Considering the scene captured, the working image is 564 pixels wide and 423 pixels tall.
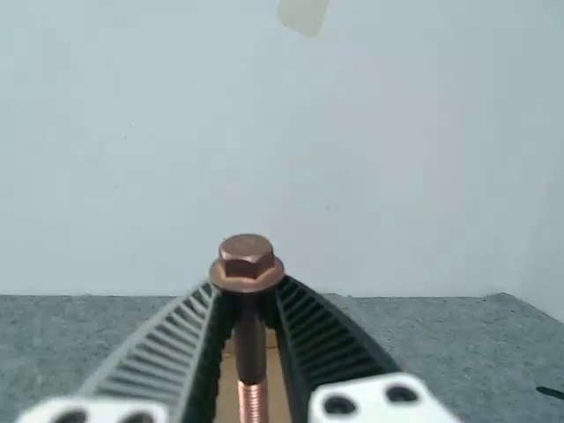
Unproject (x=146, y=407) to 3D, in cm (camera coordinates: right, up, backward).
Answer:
(-2.4, -3.4, -7.1)

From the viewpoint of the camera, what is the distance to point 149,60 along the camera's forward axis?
0.41 meters

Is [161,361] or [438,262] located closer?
[161,361]

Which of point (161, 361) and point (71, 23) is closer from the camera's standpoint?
point (161, 361)

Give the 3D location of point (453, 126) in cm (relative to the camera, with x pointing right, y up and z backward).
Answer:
(21.8, 11.2, -50.5)

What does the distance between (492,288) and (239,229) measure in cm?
41.8

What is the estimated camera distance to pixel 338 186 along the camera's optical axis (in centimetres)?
50.4

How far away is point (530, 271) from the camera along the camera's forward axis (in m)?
0.63

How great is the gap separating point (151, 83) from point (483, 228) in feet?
1.59

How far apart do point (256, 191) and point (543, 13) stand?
15.92 inches

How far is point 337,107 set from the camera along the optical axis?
46.5cm

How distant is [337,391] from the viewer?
74mm

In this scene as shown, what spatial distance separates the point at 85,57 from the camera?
1.294ft

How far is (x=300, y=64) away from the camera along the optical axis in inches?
17.16

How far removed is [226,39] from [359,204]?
25.6cm

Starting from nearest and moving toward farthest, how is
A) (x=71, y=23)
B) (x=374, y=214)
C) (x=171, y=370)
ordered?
(x=171, y=370) < (x=71, y=23) < (x=374, y=214)

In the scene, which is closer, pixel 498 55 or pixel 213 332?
pixel 213 332

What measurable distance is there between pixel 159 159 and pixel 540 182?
0.52 metres

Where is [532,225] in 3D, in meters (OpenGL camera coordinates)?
(0.375, -0.016, -0.594)

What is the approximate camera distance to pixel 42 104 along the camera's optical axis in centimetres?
39.8

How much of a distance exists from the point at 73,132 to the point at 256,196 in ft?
0.69

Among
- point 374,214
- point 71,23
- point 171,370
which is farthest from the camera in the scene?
point 374,214

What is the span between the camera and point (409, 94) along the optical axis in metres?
0.47
